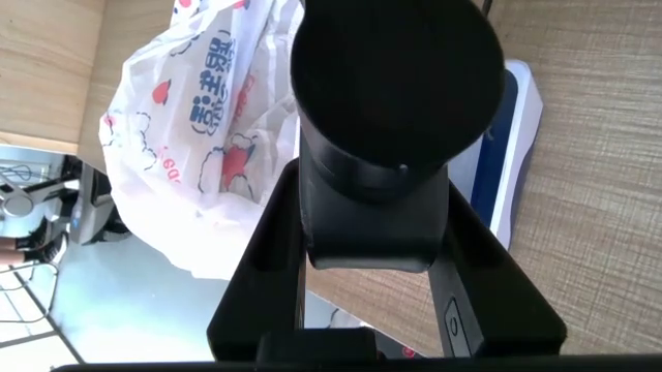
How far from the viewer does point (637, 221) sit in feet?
0.535

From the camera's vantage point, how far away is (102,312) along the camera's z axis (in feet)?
7.120

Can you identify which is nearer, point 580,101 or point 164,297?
point 580,101

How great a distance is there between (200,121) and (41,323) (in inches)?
136.98

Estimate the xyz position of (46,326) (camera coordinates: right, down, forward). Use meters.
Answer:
(-2.323, 1.162, 2.717)

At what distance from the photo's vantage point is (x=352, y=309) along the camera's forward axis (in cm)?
24.9

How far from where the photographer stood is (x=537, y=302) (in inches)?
2.85

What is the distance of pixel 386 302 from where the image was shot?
0.233 metres

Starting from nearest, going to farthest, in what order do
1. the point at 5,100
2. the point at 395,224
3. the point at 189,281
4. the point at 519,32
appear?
the point at 395,224 < the point at 519,32 < the point at 5,100 < the point at 189,281

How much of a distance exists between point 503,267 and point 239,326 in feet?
0.205

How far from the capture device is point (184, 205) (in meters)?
0.313

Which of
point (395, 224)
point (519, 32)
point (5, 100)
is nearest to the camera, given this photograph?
point (395, 224)

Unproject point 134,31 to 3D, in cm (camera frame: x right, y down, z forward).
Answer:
(-29.5, -23.4, 50.5)

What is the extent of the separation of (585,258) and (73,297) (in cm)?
319.3

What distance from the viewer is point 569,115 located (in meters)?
0.184

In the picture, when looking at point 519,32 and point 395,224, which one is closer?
point 395,224

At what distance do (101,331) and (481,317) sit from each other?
2726mm

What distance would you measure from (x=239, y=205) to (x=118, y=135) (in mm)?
138

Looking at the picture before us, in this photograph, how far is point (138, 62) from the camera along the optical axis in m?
0.348

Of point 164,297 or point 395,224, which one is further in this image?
point 164,297

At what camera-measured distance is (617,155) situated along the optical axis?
17.0 centimetres

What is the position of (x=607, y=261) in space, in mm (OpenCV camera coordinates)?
(142, 39, 168)

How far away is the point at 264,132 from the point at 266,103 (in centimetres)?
3.2
